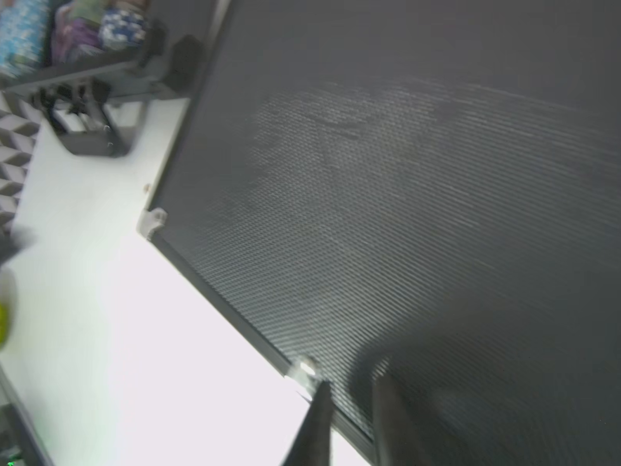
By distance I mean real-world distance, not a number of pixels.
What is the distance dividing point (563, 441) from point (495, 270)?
0.173ft

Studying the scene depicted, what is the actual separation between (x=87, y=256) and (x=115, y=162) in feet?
0.36

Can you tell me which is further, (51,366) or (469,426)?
(51,366)

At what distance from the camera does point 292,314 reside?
126mm

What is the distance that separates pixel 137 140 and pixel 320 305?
0.30 metres

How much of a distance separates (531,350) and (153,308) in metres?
0.28

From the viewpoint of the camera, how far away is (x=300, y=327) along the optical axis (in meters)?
0.12

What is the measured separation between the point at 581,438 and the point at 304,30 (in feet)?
0.65

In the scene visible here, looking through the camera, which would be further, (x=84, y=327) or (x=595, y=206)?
(x=84, y=327)

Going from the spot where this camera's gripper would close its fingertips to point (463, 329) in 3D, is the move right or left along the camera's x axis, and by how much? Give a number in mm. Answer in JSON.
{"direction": "right", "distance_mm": 46}

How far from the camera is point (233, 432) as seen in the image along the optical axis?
0.19m

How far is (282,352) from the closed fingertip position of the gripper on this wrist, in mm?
41

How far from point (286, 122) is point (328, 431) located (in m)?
0.13

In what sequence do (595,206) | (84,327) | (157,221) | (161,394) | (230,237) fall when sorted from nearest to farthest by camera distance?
(595,206) → (230,237) → (157,221) → (161,394) → (84,327)

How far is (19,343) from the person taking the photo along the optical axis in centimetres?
39.2

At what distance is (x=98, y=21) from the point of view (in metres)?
0.26

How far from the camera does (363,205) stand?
4.57 inches

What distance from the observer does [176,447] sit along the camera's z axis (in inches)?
8.59

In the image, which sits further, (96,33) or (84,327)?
(84,327)

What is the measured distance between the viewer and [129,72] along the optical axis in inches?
9.61

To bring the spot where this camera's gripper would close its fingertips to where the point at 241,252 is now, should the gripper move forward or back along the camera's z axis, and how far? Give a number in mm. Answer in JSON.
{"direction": "forward", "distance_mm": 53}

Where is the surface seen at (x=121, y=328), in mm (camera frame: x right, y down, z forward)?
(-193, 91, 277)

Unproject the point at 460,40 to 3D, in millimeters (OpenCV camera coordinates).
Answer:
(62, -73, 105)

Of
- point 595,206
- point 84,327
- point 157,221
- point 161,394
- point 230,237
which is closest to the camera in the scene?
point 595,206

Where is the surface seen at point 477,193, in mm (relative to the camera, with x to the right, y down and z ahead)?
(63, -14, 95)

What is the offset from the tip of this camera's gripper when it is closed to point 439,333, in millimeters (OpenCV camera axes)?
(39, -17, 4)

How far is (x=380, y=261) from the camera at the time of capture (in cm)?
10.9
